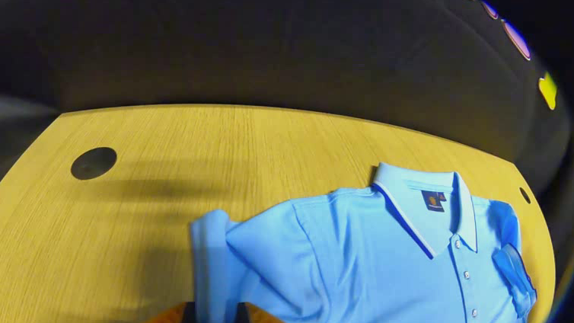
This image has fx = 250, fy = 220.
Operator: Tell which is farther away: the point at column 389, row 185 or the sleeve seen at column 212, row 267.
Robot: point at column 389, row 185
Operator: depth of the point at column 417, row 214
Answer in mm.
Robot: 217
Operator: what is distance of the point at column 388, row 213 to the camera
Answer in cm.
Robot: 21.0
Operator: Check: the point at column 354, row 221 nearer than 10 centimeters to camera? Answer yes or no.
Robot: No
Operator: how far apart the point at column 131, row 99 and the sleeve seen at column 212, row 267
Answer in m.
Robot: 0.255
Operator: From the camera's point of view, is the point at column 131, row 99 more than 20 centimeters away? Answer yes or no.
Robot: Yes
